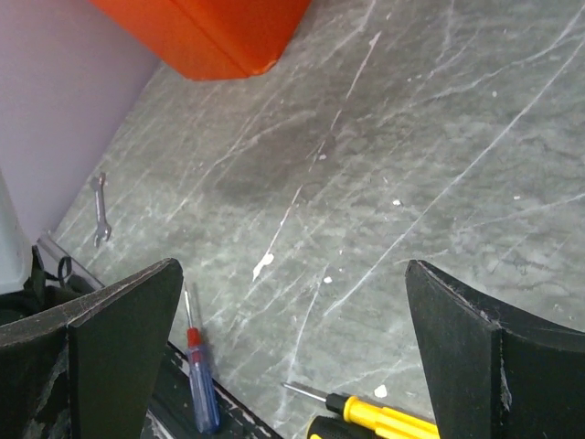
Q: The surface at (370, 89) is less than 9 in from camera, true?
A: no
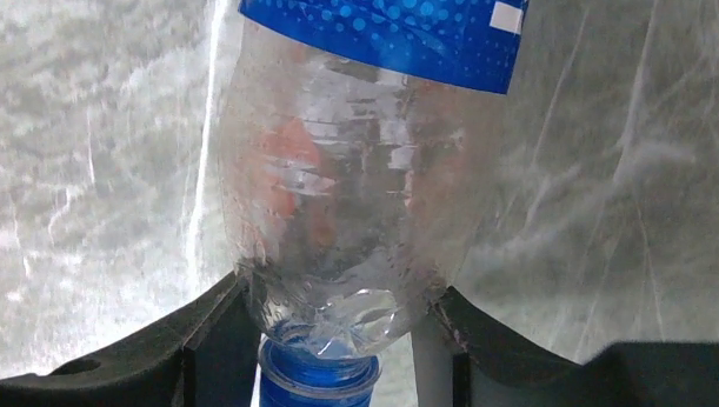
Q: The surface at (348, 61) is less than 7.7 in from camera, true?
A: yes
